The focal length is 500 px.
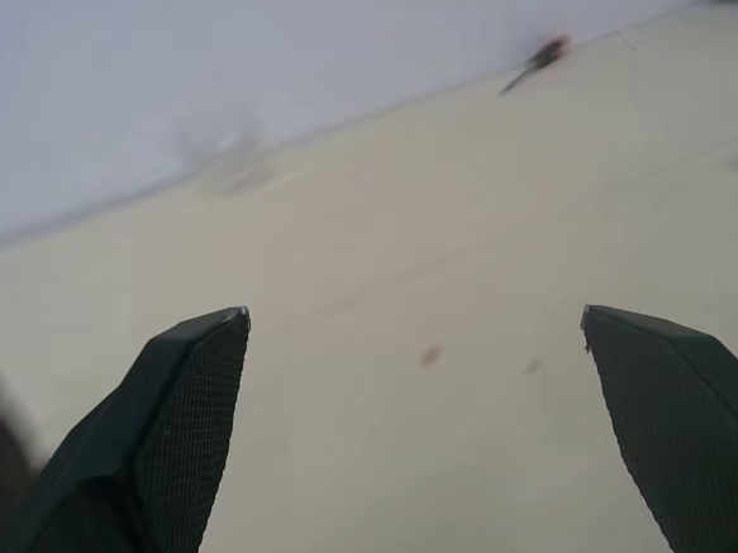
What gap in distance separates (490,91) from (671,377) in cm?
59.8

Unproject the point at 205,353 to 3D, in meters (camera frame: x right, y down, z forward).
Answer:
(-0.026, 0.012, 0.079)

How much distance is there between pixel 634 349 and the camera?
83 millimetres

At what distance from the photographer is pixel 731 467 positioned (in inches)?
2.40

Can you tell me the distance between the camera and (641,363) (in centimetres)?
8.1

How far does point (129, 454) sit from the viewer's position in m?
0.06

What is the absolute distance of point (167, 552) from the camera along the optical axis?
6.4cm

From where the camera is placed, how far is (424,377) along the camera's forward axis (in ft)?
0.78

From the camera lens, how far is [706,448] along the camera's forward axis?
0.215 feet

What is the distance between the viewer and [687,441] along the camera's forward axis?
0.07 m

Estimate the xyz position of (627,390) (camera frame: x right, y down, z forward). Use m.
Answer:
(0.045, 0.020, 0.086)

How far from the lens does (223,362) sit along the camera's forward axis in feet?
0.29

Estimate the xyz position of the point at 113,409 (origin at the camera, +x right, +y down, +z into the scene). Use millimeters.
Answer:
(-33, 17, 64)
